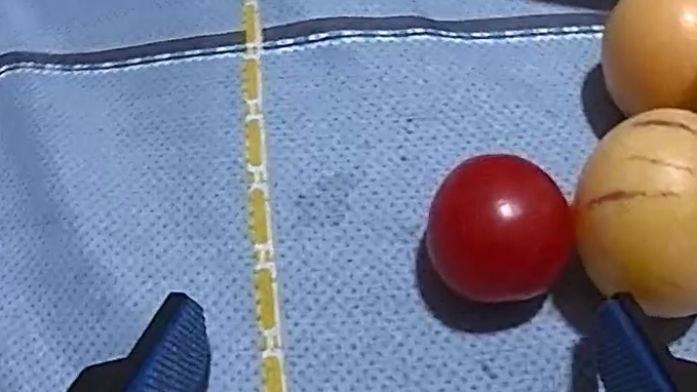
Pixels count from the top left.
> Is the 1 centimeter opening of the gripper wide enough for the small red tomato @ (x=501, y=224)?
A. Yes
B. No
B
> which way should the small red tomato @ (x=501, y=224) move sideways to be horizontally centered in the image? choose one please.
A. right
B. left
B
